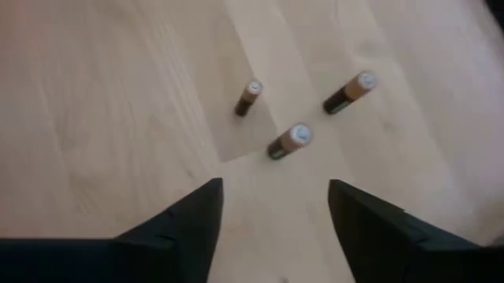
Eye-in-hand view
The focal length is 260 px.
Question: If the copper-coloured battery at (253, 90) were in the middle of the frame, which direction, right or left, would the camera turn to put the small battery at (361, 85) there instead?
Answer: Right

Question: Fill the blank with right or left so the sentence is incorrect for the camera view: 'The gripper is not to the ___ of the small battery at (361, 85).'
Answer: Left

